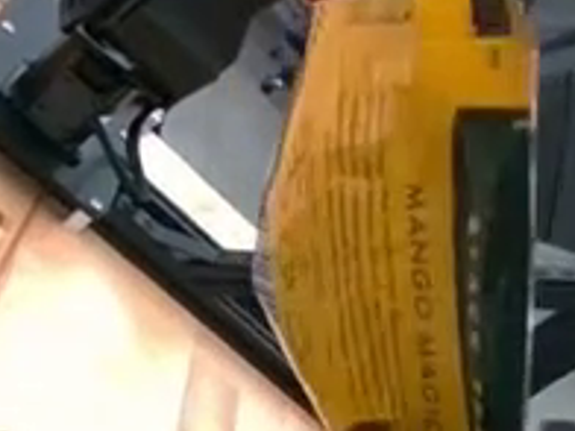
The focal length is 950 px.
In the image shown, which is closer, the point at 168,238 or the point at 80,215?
the point at 80,215

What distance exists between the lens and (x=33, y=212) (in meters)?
0.607

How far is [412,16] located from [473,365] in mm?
37

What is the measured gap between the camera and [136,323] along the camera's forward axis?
0.614 meters

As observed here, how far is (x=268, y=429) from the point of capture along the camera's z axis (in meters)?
0.657

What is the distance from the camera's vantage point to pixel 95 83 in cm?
60.3

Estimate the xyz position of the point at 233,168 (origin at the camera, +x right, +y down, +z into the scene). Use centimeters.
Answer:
(-17.2, -15.0, 322.5)

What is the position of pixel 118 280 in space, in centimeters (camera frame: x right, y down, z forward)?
(-10.8, 4.3, 63.2)

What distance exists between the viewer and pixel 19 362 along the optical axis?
506 millimetres

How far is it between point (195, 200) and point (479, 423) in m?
0.682

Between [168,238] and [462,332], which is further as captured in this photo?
[168,238]

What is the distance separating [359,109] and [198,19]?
0.471 meters

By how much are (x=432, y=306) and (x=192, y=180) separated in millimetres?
705

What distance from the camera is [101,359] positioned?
0.563 m

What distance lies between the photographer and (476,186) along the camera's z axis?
9.4 centimetres

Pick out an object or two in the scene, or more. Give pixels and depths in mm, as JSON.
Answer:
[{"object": "yellow-orange tea sachet", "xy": [394, 271], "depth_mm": 100}]

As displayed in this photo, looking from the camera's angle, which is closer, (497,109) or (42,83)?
(497,109)

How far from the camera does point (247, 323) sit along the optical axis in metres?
0.691
